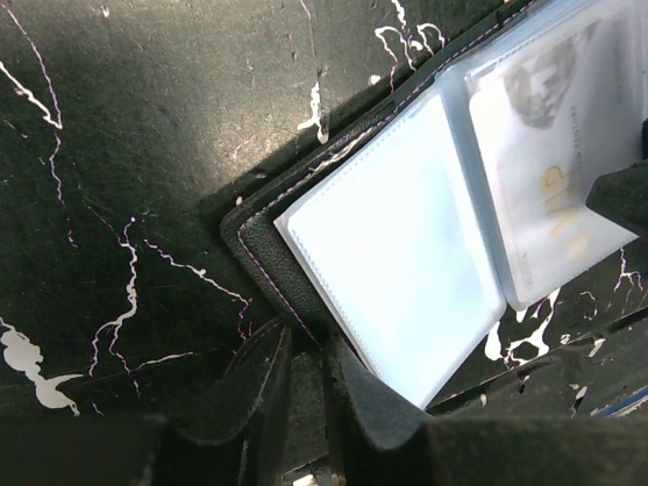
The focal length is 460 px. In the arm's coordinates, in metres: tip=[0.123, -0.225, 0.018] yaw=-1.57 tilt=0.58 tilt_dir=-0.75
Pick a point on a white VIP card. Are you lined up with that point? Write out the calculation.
White VIP card: pixel (559, 113)
Spot straight below the gripper: (303, 336)
Gap right in the picture ≈ 0.079 m
Gap up in the picture ≈ 0.068 m
Picture right, in the arm's axes = (cos(yaw), sin(yaw)) = (cos(-1.57), sin(-1.57)) = (0.001, -1.000)
Picture up, in the arm's axes = (-sin(yaw), cos(yaw)) = (1.000, 0.001)
Move = gap right · picture right + gap up · picture up = 0.079 · (0.001, -1.000) + 0.068 · (1.000, 0.001) = (0.068, -0.079) m
Goal = tip + move = (0.123, -0.225) + (0.068, -0.079) = (0.191, -0.304) m
Length of the move = √(0.068² + (-0.079)²) = 0.104 m
Lined up (within 0.02 m)? 0.104 ≥ 0.02, so no
